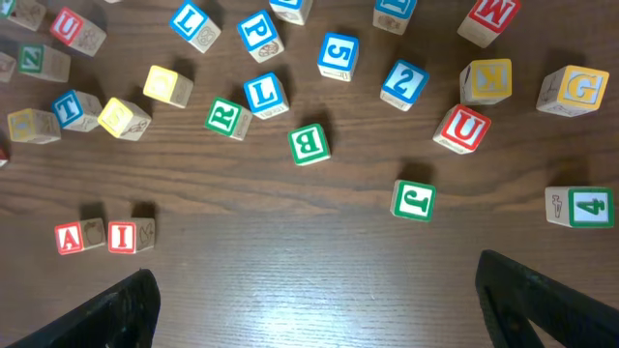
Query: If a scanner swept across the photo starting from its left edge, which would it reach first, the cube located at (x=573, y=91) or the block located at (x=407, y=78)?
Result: the block
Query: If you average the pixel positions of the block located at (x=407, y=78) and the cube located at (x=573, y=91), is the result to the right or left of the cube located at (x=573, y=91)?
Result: left
